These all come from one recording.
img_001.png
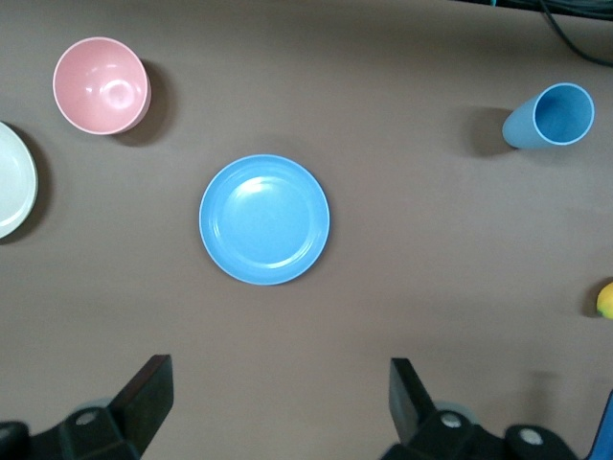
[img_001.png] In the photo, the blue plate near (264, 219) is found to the left of the gripper.
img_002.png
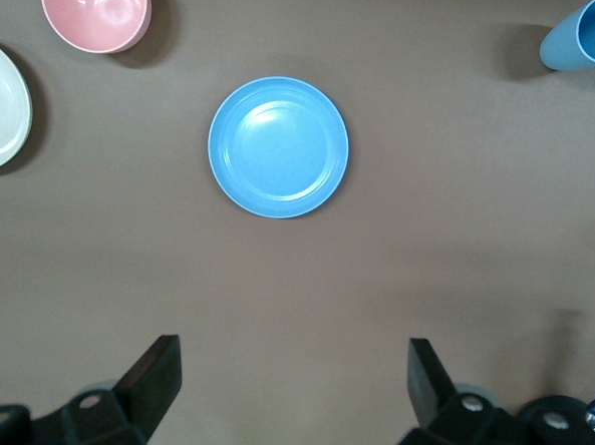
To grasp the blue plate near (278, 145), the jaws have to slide left.
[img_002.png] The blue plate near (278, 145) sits 56.2 centimeters from the camera.
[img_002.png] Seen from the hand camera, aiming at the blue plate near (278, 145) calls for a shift up.
